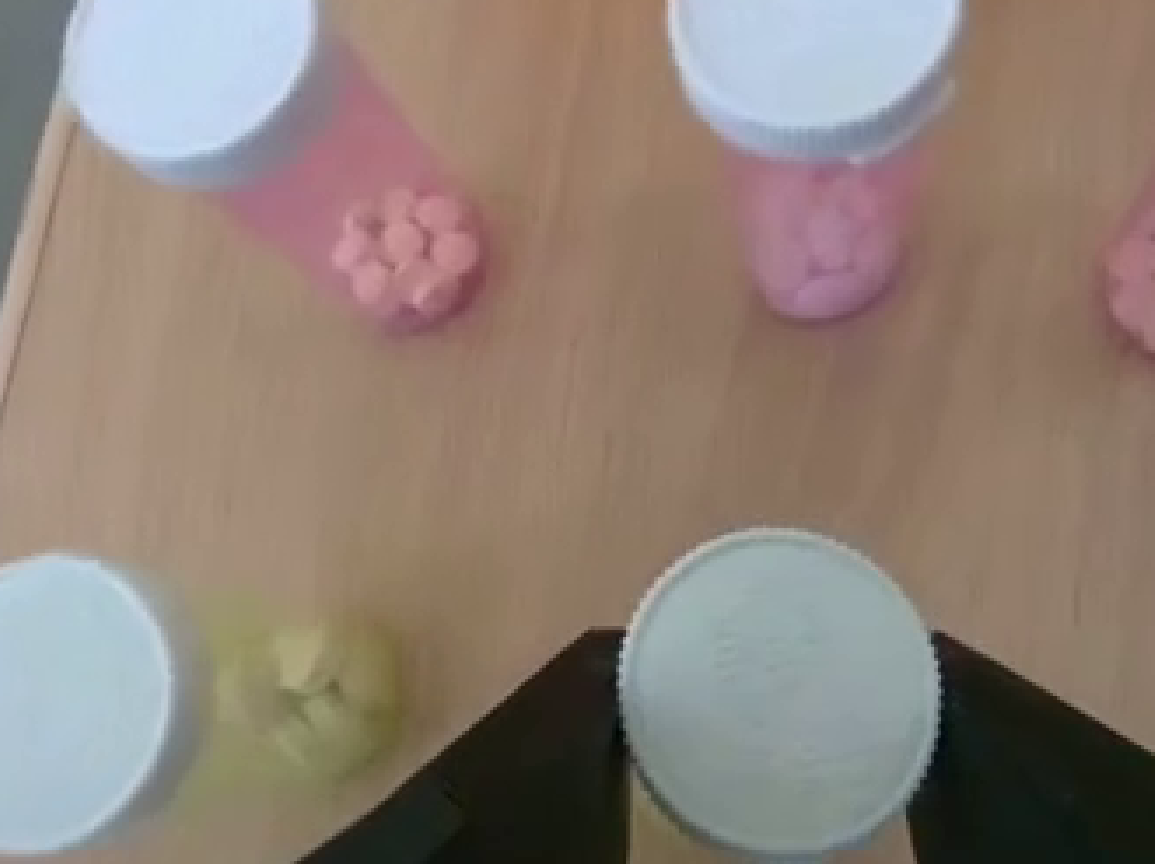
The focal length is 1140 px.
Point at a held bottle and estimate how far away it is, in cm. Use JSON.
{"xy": [782, 694], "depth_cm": 9.0}
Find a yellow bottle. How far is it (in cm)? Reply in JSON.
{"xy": [50, 701], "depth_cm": 10.1}
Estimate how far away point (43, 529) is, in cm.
17.2
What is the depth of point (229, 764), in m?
0.124
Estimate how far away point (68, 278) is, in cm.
17.9
